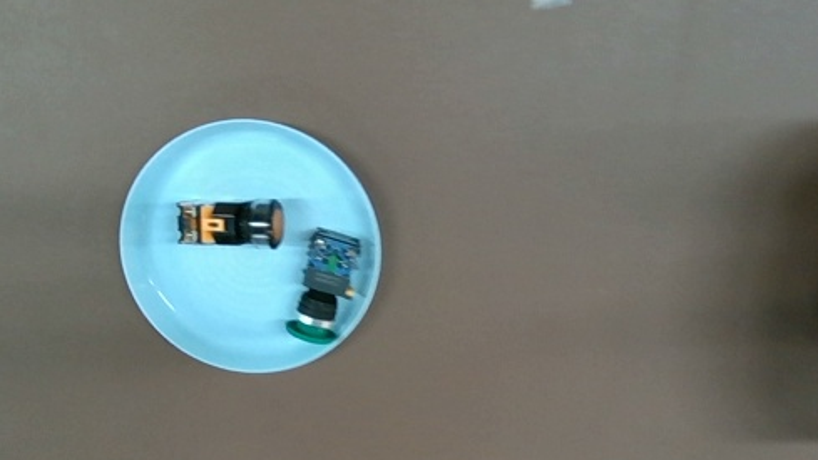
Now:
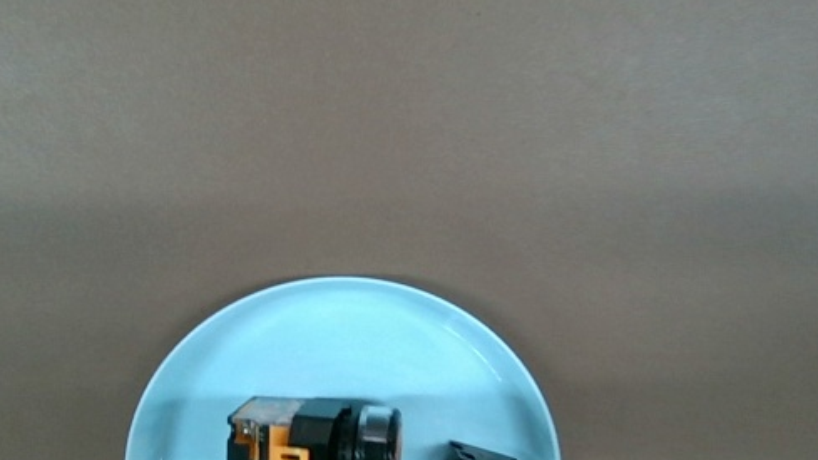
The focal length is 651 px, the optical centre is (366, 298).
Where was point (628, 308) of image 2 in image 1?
[421, 142]
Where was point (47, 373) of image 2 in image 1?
[71, 188]
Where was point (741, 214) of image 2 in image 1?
[486, 81]
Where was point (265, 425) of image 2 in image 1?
[198, 206]
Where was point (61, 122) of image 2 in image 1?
[73, 31]
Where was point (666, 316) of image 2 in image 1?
[445, 147]
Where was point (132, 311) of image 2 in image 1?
[121, 148]
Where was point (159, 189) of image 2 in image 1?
[134, 71]
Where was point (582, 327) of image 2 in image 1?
[394, 154]
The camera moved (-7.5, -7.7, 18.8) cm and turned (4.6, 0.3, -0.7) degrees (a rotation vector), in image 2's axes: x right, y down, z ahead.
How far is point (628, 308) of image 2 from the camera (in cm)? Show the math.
Same point in image 1: (421, 142)
Lens distortion: small
With the camera's turn undone = (421, 142) rotated by (-4.6, -0.3, 0.7) degrees = (418, 197)
Shift in x = 418 - 628 = -210 px
Pixels from centre = 418 - 366 = 52 px
Depth = (focal length * move right - pixels from centre * move ahead) / shift = (651 * (-7.5) - 52 * 18.8) / (-210) = (-4882.5 - 977.6) / (-210) = -5860.1 / (-210) = 27.9 cm
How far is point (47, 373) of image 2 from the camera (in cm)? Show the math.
Same point in image 1: (71, 188)
Lens distortion: small
With the camera's turn undone = (71, 188) rotated by (-4.6, -0.3, 0.7) degrees = (71, 237)
Shift in y = 237 - 373 = -136 px
Pixels from centre = 237 - 298 = -61 px
Depth = (focal length * move down - pixels from centre * move ahead) / shift = (651 * (-7.7) - (-61) * 18.8) / (-136) = (-5012.7 - (-1146.8)) / (-136) = -3865.9 / (-136) = 28.4 cm
